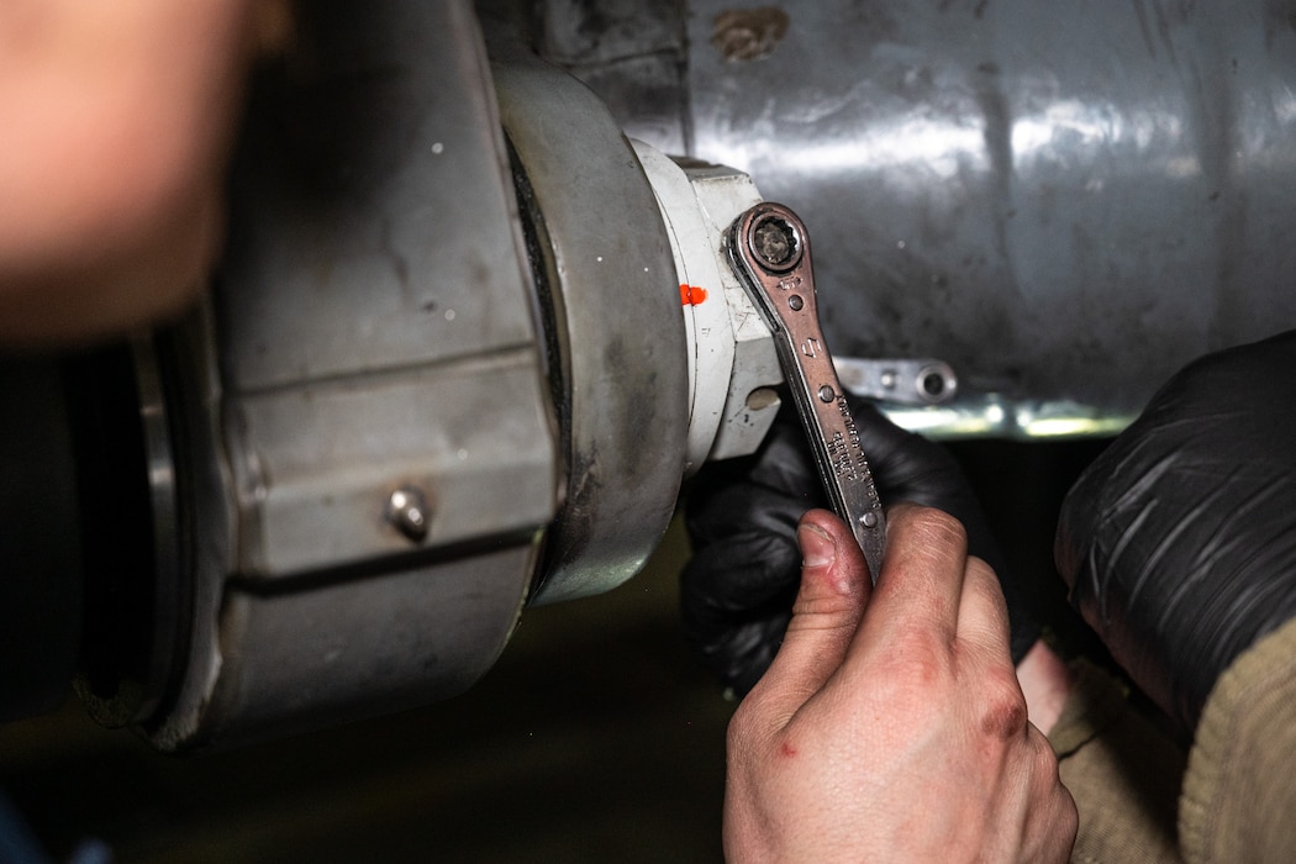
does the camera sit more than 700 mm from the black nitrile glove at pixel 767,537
no
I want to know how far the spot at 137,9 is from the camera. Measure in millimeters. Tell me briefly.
Roughly 241 mm.
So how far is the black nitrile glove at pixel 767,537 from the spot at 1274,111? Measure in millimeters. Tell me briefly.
Best guess: 208 mm.
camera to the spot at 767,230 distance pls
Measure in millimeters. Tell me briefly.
Roughly 410 mm.
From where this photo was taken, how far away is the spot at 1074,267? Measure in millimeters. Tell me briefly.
515 mm from the camera.
